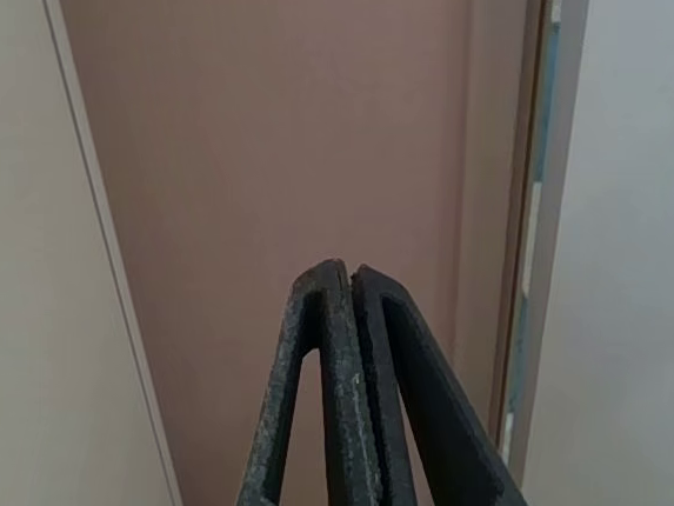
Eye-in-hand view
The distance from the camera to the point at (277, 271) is 0.590 meters.
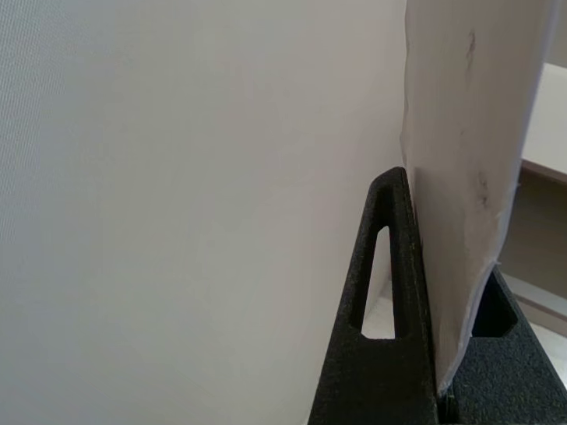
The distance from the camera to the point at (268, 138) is 0.514 meters.
